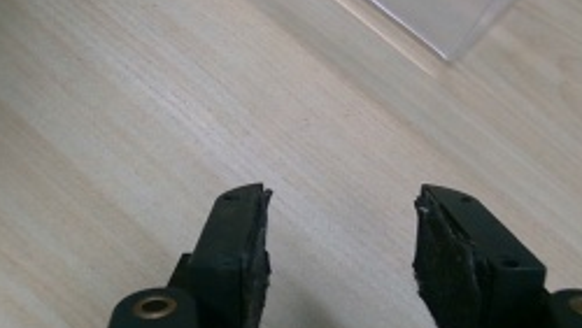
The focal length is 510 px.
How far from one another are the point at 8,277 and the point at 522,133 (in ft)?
0.53

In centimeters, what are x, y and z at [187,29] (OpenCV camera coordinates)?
(-3.3, -4.3, 16.5)

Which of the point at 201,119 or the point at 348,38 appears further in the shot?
the point at 348,38

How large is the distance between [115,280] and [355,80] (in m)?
0.10

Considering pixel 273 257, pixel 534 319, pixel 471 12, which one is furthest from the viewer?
pixel 471 12

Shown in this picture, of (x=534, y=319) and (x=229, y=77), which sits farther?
(x=229, y=77)

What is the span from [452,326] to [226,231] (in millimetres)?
41

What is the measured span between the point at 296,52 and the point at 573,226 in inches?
4.15

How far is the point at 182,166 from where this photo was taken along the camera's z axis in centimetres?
14.2

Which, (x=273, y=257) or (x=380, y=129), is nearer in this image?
(x=273, y=257)

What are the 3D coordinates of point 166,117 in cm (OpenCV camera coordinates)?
(-3.6, -1.3, 14.9)

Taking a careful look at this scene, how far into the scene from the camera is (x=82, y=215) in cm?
13.1

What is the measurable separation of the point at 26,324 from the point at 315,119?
9.6 centimetres

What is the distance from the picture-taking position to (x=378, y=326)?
0.433 ft

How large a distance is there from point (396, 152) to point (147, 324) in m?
0.11

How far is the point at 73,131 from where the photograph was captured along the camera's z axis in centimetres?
14.1

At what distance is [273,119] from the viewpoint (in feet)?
0.51

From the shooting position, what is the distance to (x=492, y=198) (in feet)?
0.52

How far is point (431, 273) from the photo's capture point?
0.09 metres

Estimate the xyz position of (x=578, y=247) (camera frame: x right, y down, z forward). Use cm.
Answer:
(9.0, 2.6, 15.5)

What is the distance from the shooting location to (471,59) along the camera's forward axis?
18.3 centimetres

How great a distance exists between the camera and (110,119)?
14.5 cm

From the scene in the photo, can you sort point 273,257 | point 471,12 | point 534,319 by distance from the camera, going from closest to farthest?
point 534,319 → point 273,257 → point 471,12
